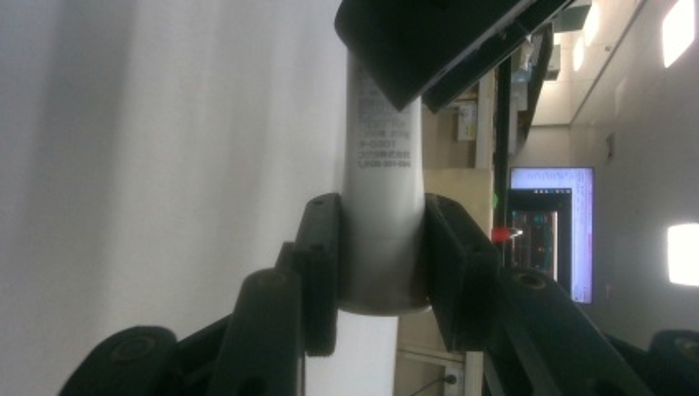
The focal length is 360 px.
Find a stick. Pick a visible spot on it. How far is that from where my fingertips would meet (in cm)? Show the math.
Where the fingertips would meet: at (377, 219), depth ≈ 11.2 cm
Stick: at (383, 139), depth ≈ 8.2 cm
Ahead = object depth − fingertip depth = 8.2 − 11.2 = -3.0 cm
Right of the fingertips ≈ -0.1 cm
Down from the fingertips ≈ -2.0 cm
Distance = √(ahead² + right² + down²) = √((-3.0)² + (-0.1)² + (-2.0)²) = 3.6 cm
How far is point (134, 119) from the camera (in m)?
0.122
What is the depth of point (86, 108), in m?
0.108
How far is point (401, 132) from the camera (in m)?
0.082
